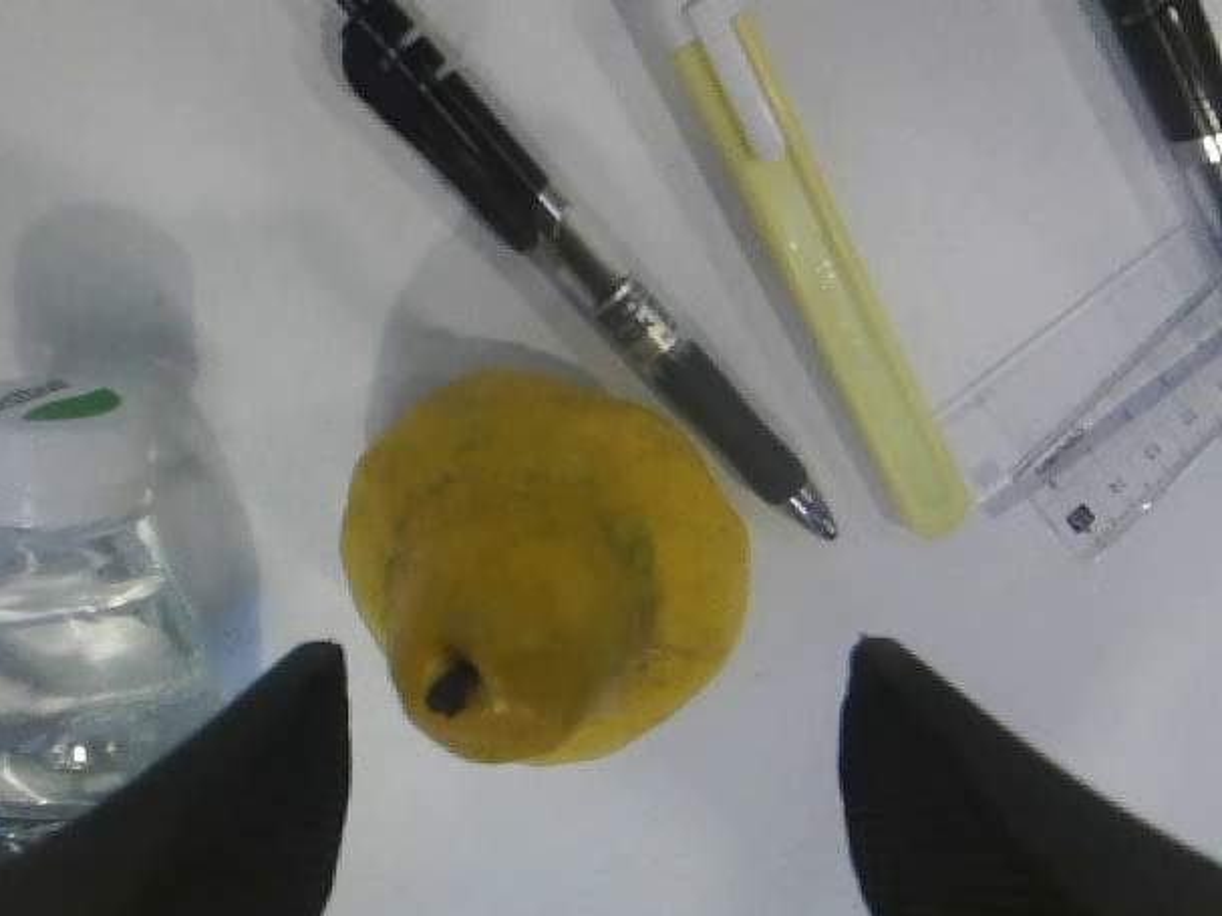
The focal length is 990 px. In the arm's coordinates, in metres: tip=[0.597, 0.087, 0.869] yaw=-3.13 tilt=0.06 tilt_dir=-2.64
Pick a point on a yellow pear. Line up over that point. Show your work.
Yellow pear: pixel (540, 566)
Spot straight below the gripper: (591, 649)
Gap right in the image ~ -0.007 m
Gap up in the image ~ 0.009 m
Image right, in the arm's axes = (cos(yaw), sin(yaw)) = (cos(-3.13), sin(-3.13)) = (-1.000, -0.012)
Image up, in the arm's axes = (-sin(yaw), cos(yaw)) = (0.012, -1.000)
Move = gap right * image right + gap up * image up = -0.007 * (-1.000, -0.012) + 0.009 * (0.012, -1.000) = (0.007, -0.009) m
Target = tip + move = (0.597, 0.087) + (0.007, -0.009) = (0.604, 0.078) m
Length of the move = sqrt(0.007**2 + (-0.009)**2) = 0.011 m
Lined up before the move (within 0.02 m)? 0.011 < 0.02, so yes
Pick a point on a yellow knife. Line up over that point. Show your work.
Yellow knife: pixel (820, 282)
Spot straight below the gripper: (591, 649)
Gap right in the image ~ 0.048 m
Gap up in the image ~ 0.036 m
Image right, in the arm's axes = (cos(yaw), sin(yaw)) = (cos(-3.13), sin(-3.13)) = (-1.000, -0.012)
Image up, in the arm's axes = (-sin(yaw), cos(yaw)) = (0.012, -1.000)
Move = gap right * image right + gap up * image up = 0.048 * (-1.000, -0.012) + 0.036 * (0.012, -1.000) = (-0.048, -0.037) m
Target = tip + move = (0.597, 0.087) + (-0.048, -0.037) = (0.549, 0.050) m
Length of the move = sqrt((-0.048)**2 + (-0.037)**2) = 0.061 m
Lined up before the move (within 0.02 m)? 0.061 >= 0.02, so no
